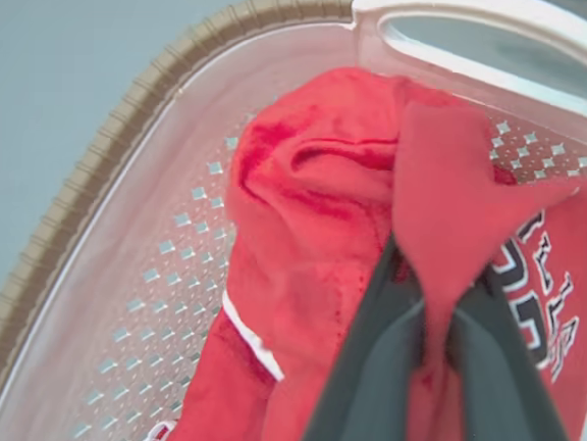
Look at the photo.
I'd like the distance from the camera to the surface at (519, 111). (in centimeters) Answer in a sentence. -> Measured from the camera, the surface at (519, 111) is 17.9 centimeters away.
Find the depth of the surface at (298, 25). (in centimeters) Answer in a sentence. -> The camera is separated from the surface at (298, 25) by 18.0 centimeters.
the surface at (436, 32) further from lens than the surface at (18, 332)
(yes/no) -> yes
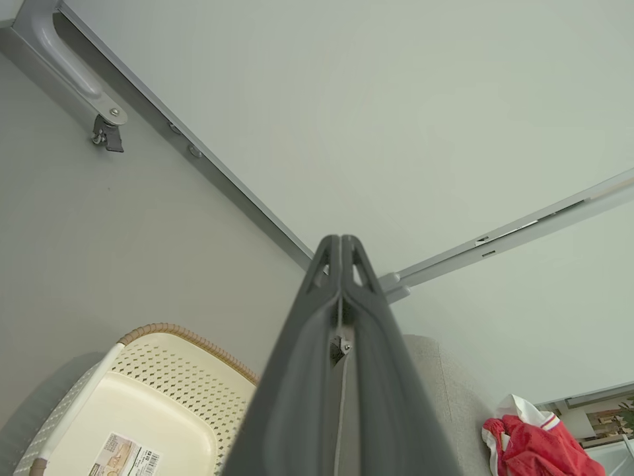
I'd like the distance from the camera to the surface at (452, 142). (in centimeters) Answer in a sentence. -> Measured from the camera, the surface at (452, 142) is 66.8 centimeters away.
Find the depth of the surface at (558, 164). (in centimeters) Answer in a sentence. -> The camera is separated from the surface at (558, 164) by 67.5 centimeters.
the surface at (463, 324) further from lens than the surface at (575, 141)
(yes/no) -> yes
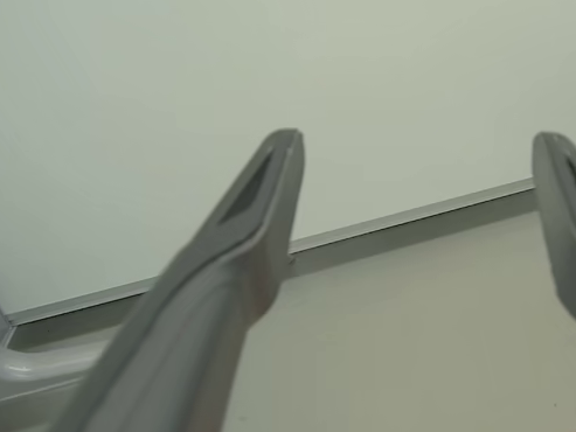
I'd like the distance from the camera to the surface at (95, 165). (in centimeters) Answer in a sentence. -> Measured from the camera, the surface at (95, 165) is 74.7 centimeters away.
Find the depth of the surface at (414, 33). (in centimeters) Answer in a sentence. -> The camera is separated from the surface at (414, 33) by 68.2 centimeters.
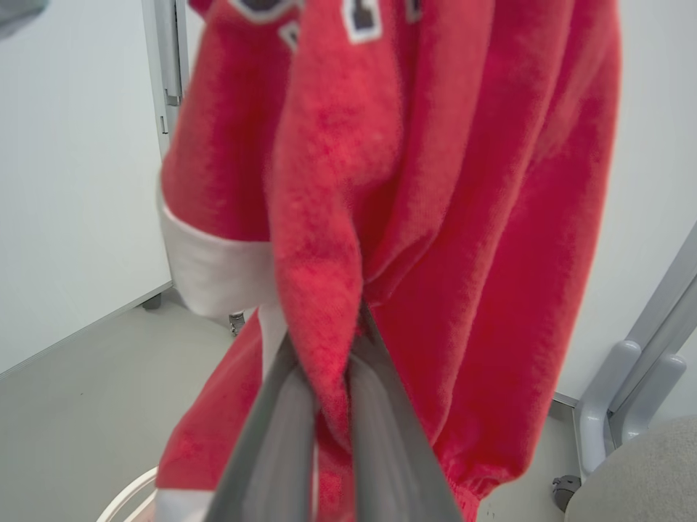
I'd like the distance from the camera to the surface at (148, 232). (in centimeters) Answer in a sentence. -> Measured from the camera, the surface at (148, 232) is 75.0 centimeters away.
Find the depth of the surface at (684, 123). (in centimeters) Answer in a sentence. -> The camera is separated from the surface at (684, 123) by 49.1 centimeters.
